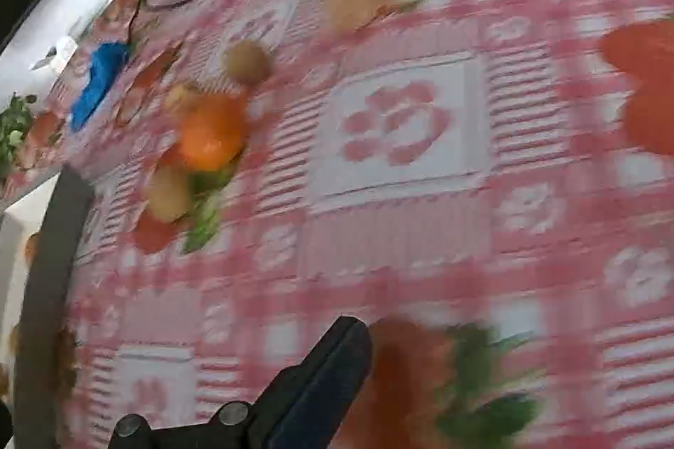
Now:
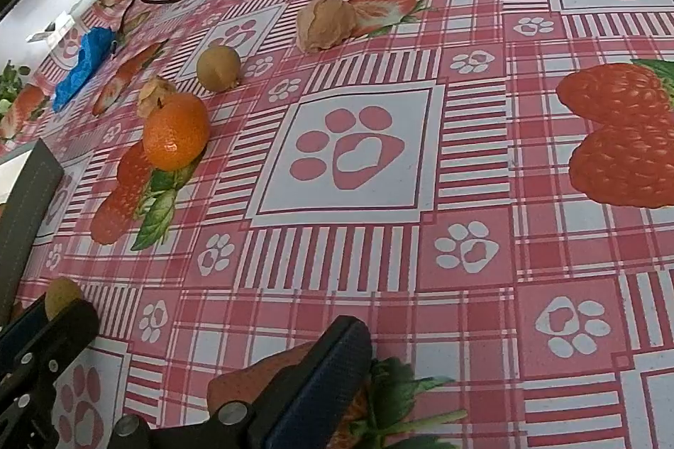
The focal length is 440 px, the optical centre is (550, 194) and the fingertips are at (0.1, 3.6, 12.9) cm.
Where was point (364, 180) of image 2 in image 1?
[418, 154]
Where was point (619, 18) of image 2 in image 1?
out of view
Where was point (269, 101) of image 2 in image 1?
[305, 88]
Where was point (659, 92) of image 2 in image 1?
out of view
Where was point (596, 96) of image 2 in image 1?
[634, 53]
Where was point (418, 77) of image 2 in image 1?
[456, 48]
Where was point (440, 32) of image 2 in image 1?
[470, 2]
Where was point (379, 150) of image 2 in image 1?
[429, 123]
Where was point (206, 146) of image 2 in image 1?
[246, 142]
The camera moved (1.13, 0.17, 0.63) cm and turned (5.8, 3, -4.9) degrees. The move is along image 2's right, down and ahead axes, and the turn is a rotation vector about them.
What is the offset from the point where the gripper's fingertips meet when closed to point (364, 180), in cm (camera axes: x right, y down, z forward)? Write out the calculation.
Match in image 1: (418, 154)
Lens distortion: too large to triangulate
Depth ≈ 14.6 cm
Right of the camera ≈ -6.6 cm
Down from the camera ≈ -0.5 cm
From the fingertips = (right, down, depth) − fingertips = (-6.6, -0.5, 14.6) − (0.1, 3.6, 12.9) = (-6.7, -4.1, 1.7) cm
If I closed now, would that point be between the fingertips? no
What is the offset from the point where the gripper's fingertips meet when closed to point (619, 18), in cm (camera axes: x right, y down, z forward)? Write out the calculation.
Match in image 1: out of view, so can't triangulate
Depth ≈ 21.0 cm
Right of the camera ≈ 3.5 cm
Down from the camera ≈ -9.0 cm
From the fingertips = (right, down, depth) − fingertips = (3.5, -9.0, 21.0) − (0.1, 3.6, 12.9) = (3.4, -12.6, 8.1) cm
If I closed now, would that point be between the fingertips? no
